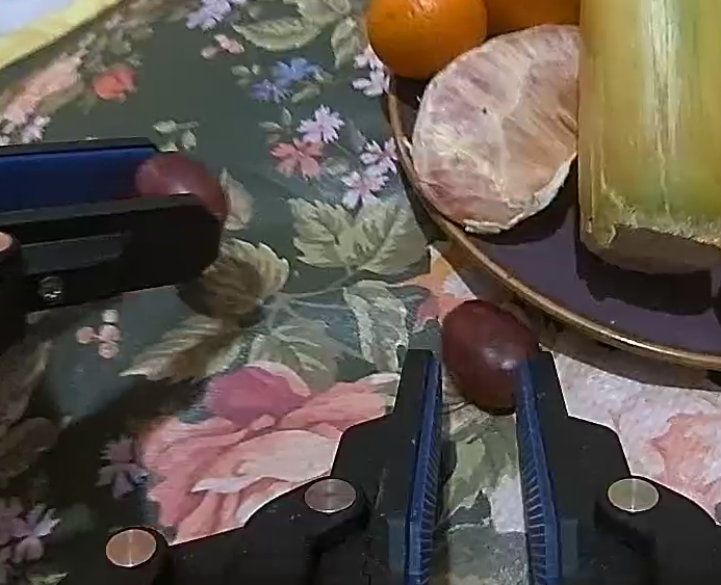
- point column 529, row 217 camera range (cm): 15.4
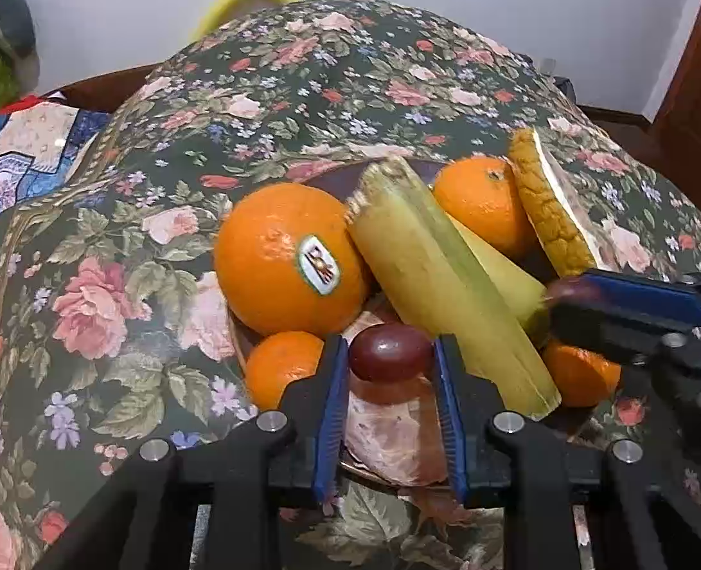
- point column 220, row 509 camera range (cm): 5.9
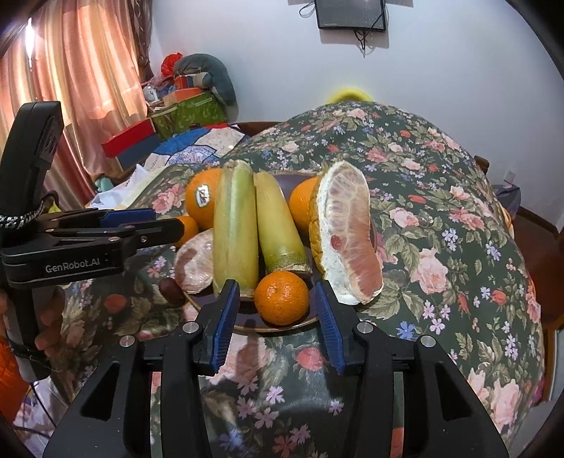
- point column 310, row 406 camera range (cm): 10.6
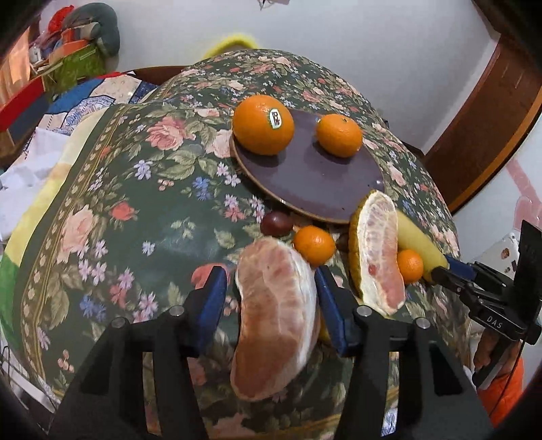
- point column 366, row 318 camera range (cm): 6.7
